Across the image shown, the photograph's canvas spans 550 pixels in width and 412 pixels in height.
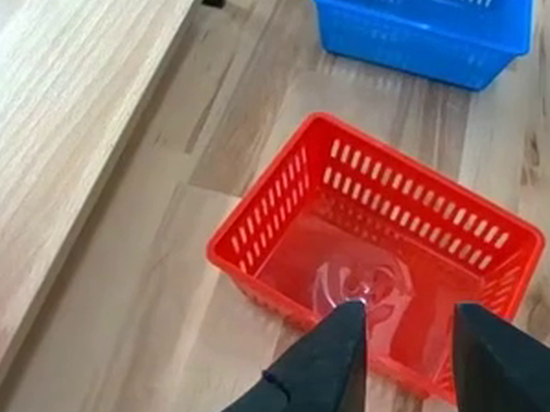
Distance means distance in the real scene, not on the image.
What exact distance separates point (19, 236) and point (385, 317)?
20.0cm

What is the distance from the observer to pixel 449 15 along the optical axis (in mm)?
476

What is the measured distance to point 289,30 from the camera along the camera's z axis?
46.1 centimetres

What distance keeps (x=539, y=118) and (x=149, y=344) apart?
0.317 m

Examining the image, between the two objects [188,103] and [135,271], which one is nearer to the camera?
[135,271]

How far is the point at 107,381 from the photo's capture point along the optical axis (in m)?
0.326

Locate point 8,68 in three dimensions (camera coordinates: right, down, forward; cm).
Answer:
(-15.1, -7.8, 37.2)

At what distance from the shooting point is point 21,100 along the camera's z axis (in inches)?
14.20

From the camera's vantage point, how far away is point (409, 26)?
0.398 m

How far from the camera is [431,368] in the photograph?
1.089ft

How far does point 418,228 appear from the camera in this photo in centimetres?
36.5

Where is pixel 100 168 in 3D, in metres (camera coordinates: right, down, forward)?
(-0.093, -0.020, 0.340)

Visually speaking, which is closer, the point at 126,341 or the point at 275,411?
the point at 275,411

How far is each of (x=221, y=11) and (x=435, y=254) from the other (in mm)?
246

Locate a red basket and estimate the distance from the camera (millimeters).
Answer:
[378,252], 368 millimeters

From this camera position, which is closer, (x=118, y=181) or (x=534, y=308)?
(x=534, y=308)

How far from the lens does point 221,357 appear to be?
1.095 ft

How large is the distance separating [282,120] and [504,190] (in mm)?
162
